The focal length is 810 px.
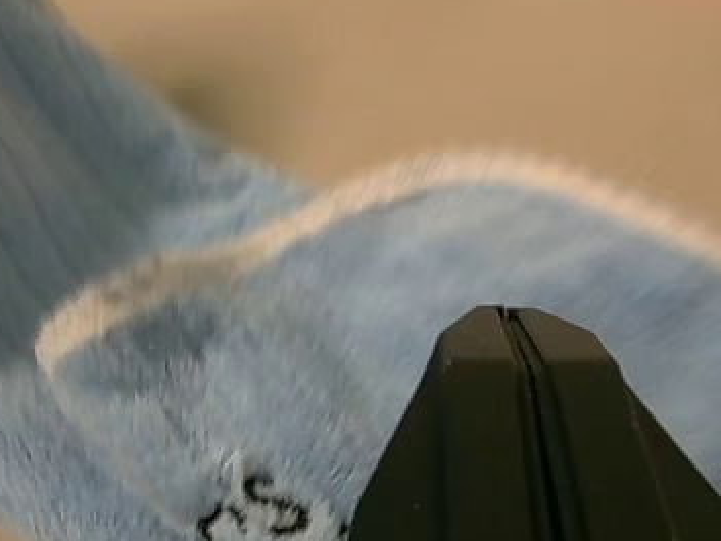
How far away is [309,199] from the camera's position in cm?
21.3

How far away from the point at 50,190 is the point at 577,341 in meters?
0.158

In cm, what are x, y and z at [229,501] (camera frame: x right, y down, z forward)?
(-2.1, 3.8, 13.5)

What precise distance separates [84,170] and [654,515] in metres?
0.180

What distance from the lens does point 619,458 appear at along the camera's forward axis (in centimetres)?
6.6

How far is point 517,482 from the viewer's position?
0.206 feet

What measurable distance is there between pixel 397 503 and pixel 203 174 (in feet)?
0.549

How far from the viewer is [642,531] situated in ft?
0.198

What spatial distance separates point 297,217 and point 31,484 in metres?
0.091

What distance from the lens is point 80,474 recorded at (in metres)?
0.149

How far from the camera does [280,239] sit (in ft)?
0.679

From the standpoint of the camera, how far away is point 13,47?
0.695 feet

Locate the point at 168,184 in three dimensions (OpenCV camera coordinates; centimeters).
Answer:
(-5.1, -2.3, 21.7)

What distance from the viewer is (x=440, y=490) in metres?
0.064

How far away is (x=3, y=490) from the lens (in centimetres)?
15.3

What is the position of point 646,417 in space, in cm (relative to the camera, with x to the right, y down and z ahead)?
(2.6, 1.3, 7.2)
